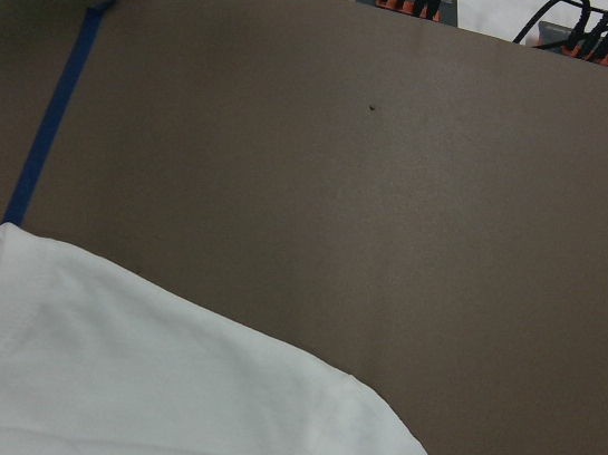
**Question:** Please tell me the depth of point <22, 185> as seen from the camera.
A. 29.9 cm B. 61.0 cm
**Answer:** A.

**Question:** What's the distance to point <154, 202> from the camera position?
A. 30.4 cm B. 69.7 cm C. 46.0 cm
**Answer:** A.

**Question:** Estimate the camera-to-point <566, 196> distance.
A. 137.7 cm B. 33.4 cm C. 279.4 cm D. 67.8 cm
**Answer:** B.

